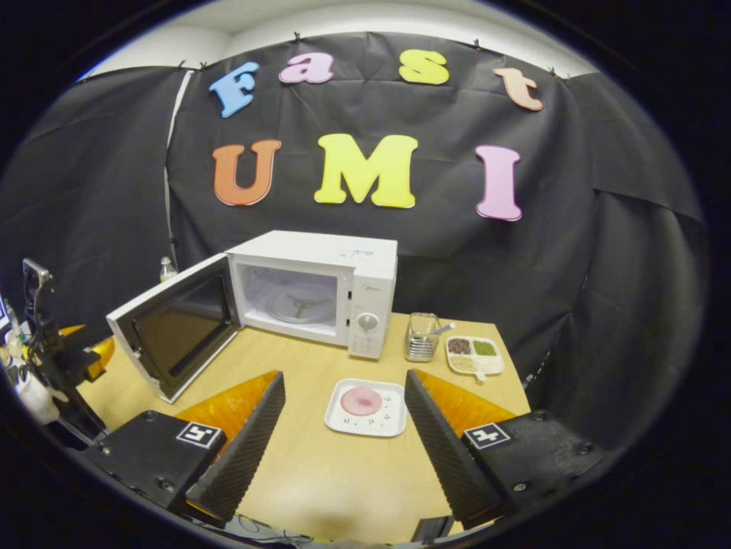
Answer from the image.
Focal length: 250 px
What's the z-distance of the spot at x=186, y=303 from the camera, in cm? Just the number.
40.3
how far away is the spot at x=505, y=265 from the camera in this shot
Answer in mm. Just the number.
739
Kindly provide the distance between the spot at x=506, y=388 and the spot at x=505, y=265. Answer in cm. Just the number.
46.4
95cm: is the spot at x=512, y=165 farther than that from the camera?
no
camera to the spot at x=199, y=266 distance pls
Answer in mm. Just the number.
457
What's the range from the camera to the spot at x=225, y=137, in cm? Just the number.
65.6
